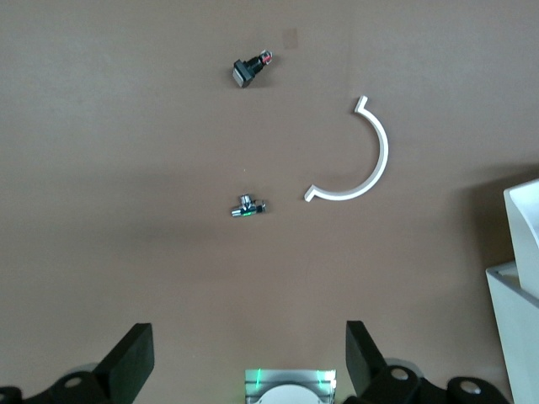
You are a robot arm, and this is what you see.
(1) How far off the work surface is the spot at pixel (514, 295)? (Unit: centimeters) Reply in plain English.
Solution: The spot at pixel (514, 295) is 8.6 cm above the work surface.
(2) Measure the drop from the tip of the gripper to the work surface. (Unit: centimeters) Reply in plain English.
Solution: The tool tip's height over the work surface is 42.3 cm.
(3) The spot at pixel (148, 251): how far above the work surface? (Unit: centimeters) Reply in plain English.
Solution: Measured up from the work surface, the spot at pixel (148, 251) is at 0.0 cm.
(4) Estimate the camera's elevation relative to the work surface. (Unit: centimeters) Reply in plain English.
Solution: The camera is 56.3 cm above the work surface.
